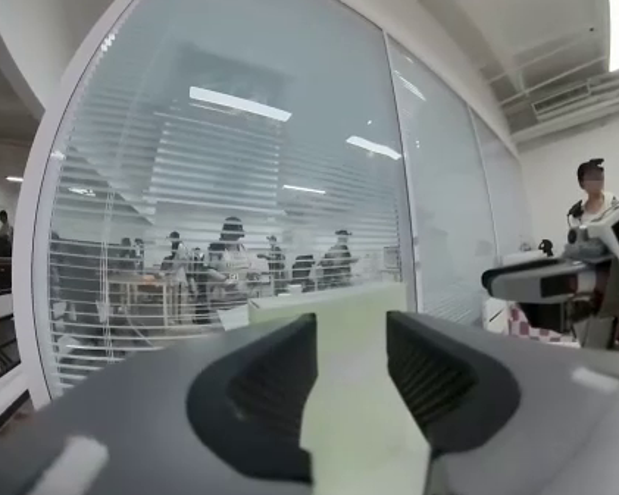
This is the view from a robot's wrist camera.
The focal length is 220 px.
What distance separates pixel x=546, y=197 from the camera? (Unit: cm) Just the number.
210.8
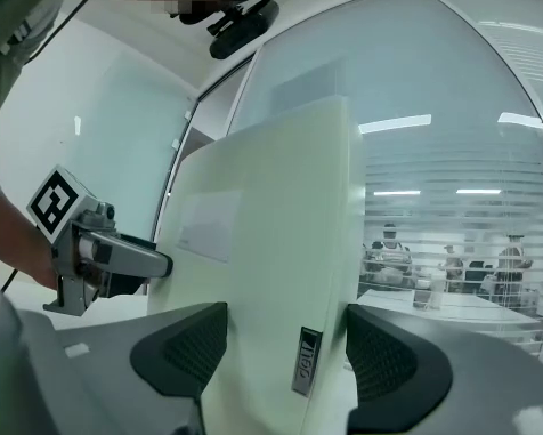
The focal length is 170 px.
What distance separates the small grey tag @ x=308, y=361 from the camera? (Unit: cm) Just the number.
6.4
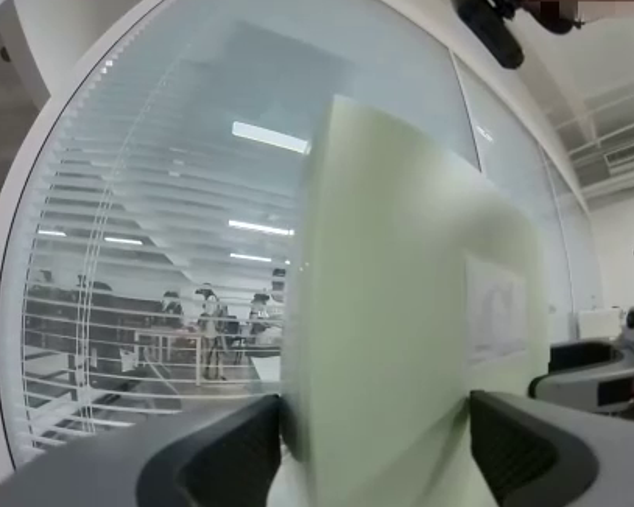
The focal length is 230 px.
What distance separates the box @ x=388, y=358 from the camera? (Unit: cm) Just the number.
6.4
